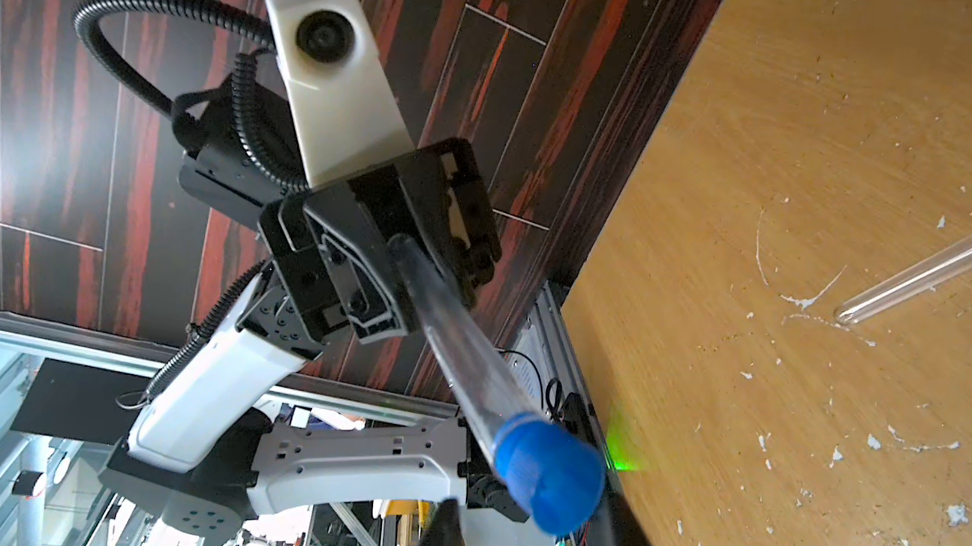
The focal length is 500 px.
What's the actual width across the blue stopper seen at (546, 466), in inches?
0.6 in
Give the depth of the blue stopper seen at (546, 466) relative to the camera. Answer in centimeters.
9.5 cm
